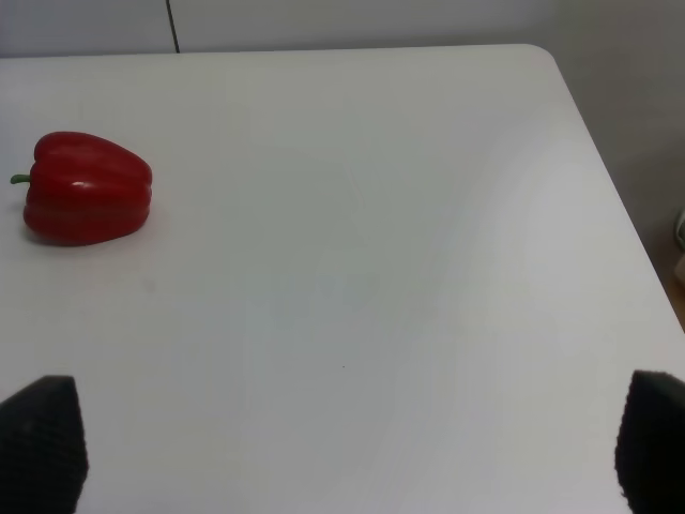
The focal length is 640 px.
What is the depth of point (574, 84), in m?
0.74
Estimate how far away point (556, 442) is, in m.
0.39
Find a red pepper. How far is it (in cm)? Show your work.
Location: (89, 195)
Opposite edges: (81, 133), (81, 243)
Size in the image = 243 - 133 = 110 px
True size ~ 8.0 cm
Distance from the camera = focal length * true size / size in the image = 640 * 8.0 / 110 = 46.5 cm
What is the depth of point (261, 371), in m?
0.43
